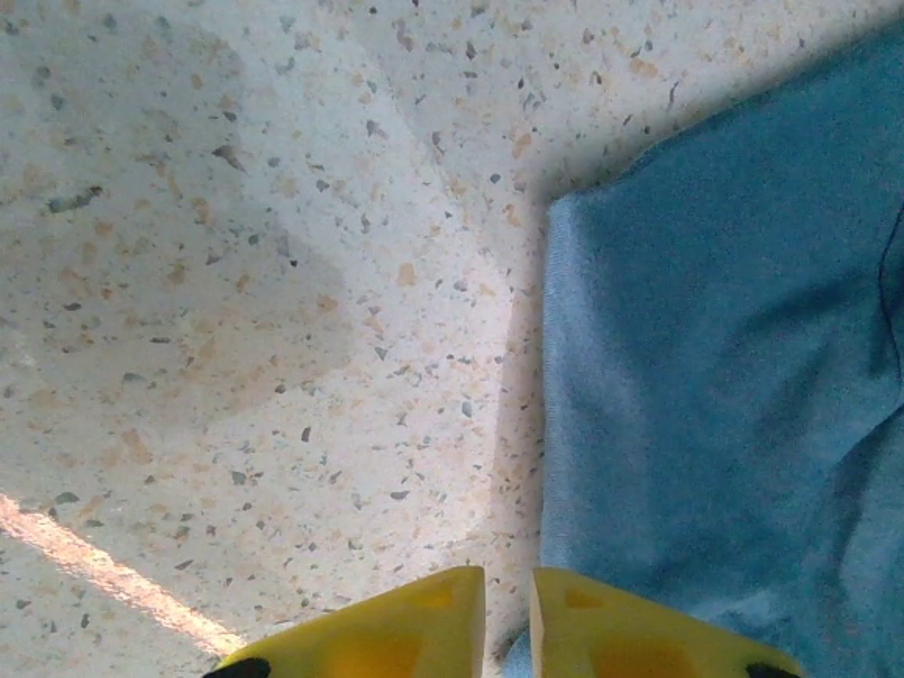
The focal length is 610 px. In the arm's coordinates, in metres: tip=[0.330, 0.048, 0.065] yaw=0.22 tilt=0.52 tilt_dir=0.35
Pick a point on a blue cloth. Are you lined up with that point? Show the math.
Blue cloth: at (772, 305)
Spot straight below the gripper: (388, 441)
Gap right in the picture ≈ 0.111 m
Gap up in the picture ≈ 0.017 m
Picture right, in the arm's axes = (cos(yaw), sin(yaw)) = (cos(0.22), sin(0.22)) = (0.976, 0.218)
Picture up, in the arm's axes = (-sin(yaw), cos(yaw)) = (-0.218, 0.976)
Move = gap right × picture right + gap up × picture up = 0.111 × (0.976, 0.218) + 0.017 × (-0.218, 0.976) = (0.105, 0.041) m
Goal = tip + move = (0.330, 0.048) + (0.105, 0.041) = (0.435, 0.089) m
Distance to move = √(0.105² + 0.041²) = 0.113 m
Lined up (within 0.02 m)? 0.113 ≥ 0.02, so no
